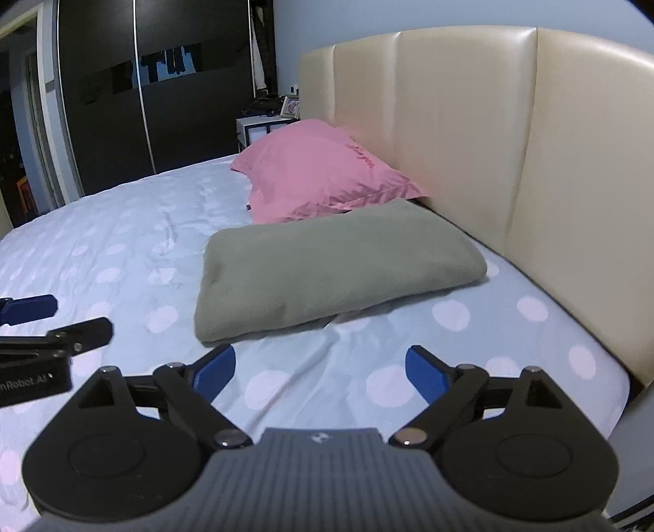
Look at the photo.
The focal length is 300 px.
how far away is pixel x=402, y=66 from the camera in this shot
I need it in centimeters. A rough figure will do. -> 71 centimeters.
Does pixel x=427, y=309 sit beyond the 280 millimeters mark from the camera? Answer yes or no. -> Yes.
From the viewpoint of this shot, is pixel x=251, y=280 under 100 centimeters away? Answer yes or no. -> Yes.
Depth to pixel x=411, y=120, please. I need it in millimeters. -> 763 millimeters.
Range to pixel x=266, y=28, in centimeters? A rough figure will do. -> 176 centimeters.
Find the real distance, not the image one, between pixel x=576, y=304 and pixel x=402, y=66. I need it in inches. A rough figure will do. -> 30 inches.
